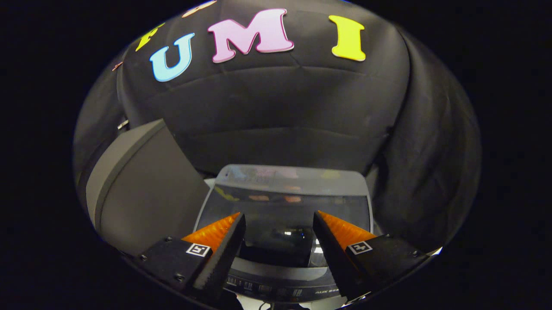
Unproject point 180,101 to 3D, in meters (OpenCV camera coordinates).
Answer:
(-0.542, -0.375, 0.570)

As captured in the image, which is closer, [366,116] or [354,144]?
[366,116]

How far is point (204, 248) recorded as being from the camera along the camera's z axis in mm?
66

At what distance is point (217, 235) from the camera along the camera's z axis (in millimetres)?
97

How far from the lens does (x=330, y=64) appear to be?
45.1 centimetres

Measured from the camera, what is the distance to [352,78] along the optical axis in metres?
0.490

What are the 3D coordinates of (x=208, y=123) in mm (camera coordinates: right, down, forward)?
(-398, -241, 697)

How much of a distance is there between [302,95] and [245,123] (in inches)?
13.15

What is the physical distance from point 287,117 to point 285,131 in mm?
96

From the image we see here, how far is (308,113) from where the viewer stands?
2.171ft

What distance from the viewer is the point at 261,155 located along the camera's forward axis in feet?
2.942

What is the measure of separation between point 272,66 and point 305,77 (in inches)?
6.01

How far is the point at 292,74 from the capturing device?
1.667 feet

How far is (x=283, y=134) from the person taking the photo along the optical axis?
77.1cm

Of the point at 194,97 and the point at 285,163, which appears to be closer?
the point at 194,97

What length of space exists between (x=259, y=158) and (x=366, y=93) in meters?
0.782

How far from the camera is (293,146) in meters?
0.833

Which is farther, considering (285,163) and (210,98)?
(285,163)

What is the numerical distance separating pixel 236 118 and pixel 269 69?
0.337 metres

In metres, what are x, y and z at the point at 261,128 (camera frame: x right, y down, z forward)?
(-0.094, -0.198, 0.736)

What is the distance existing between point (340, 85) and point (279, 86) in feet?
0.951
